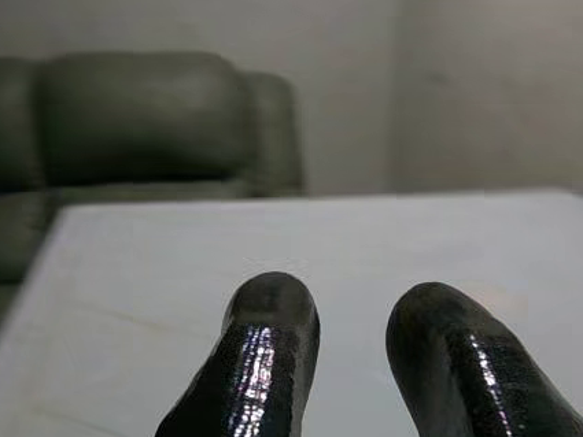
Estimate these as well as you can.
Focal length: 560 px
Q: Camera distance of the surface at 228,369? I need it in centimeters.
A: about 6.8 cm
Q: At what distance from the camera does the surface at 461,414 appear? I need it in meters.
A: about 0.065 m
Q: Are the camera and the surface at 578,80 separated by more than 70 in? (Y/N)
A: N
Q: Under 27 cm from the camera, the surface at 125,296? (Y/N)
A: N
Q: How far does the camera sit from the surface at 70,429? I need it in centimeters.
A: about 30.0 cm
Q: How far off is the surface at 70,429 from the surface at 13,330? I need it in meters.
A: about 0.139 m
